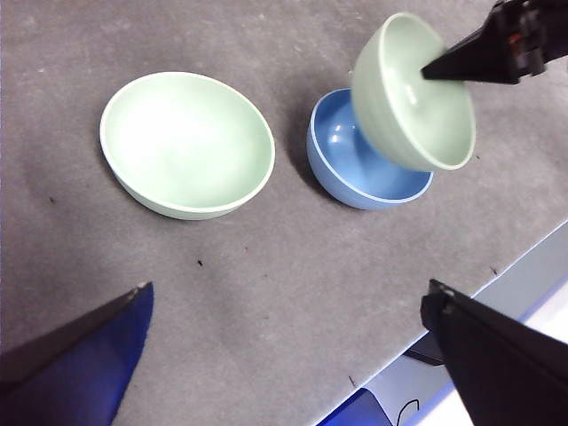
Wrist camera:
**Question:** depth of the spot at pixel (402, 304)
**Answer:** 39.0 centimetres

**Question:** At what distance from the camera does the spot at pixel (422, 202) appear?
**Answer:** 46.5 centimetres

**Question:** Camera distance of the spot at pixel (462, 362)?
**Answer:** 9.7 centimetres

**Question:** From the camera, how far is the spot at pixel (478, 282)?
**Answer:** 43.7 centimetres

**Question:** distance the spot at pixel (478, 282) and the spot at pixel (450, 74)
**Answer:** 22.0 centimetres

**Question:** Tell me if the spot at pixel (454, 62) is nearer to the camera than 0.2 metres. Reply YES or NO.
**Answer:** NO

